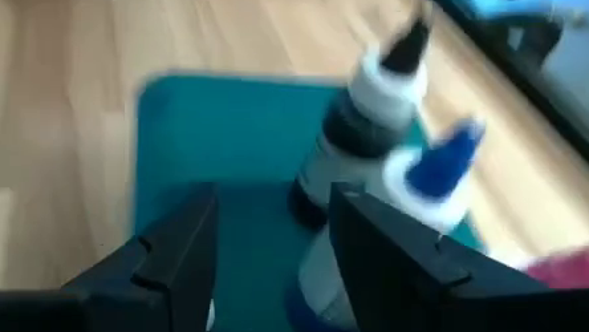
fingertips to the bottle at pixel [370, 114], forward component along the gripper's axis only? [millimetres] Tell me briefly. About 62 millimeters along the axis.
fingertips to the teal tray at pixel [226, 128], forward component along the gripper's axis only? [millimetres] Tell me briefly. About 100 millimeters along the axis.
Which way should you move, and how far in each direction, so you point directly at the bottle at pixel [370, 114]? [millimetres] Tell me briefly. Roughly 40 millimeters right and 1 millimeter up.
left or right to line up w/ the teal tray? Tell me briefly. My answer: left.
